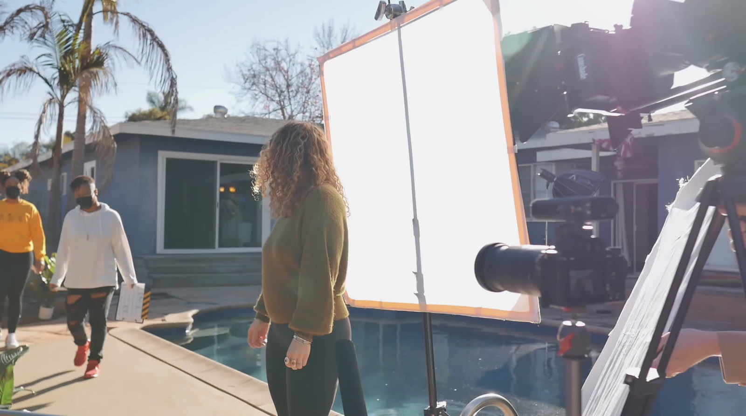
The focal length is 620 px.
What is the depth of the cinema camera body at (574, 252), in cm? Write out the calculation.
Edge pixels: (474, 261), (626, 261)
Physical span ≈ 31.6 cm
Span in pixels = 626 - 474 = 152 px
Distance = focal length × physical span / span in pixels = 620 × 31.6 / 152 = 128.9 cm
